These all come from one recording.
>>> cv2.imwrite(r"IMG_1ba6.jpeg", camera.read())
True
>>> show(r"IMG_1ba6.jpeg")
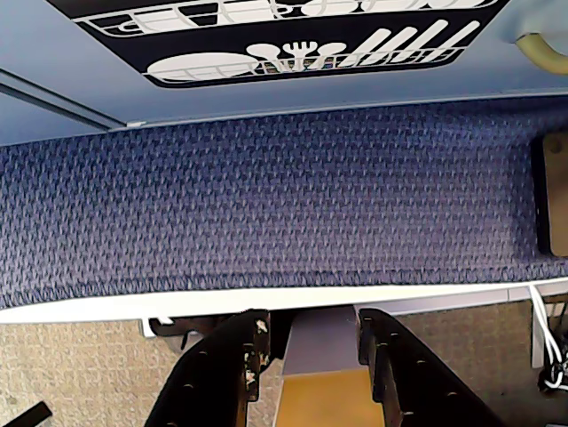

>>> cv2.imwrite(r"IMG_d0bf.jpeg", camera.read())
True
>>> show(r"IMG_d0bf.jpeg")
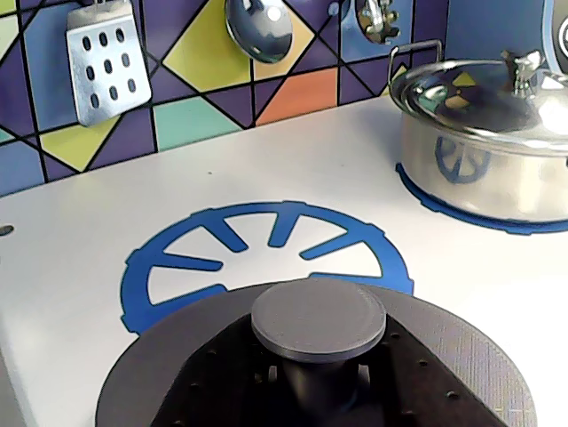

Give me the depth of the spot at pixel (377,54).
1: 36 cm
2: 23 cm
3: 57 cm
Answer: 1: 36 cm
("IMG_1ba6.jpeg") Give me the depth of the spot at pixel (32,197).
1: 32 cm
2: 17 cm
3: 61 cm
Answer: 1: 32 cm
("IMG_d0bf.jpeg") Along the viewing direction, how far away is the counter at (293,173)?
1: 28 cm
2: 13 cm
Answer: 1: 28 cm
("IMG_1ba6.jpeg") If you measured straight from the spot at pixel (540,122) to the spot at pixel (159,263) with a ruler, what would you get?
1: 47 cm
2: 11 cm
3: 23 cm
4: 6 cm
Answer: 3: 23 cm
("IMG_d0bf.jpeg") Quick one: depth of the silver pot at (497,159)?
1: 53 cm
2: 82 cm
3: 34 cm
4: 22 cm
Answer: 4: 22 cm
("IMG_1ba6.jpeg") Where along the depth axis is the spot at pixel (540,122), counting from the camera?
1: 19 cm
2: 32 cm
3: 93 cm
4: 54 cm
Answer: 2: 32 cm
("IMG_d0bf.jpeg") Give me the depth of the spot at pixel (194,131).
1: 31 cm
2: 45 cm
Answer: 1: 31 cm
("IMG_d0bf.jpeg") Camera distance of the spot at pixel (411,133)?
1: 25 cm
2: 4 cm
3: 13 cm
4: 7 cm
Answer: 1: 25 cm
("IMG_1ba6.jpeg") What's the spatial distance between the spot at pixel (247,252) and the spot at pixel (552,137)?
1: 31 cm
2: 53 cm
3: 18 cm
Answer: 3: 18 cm
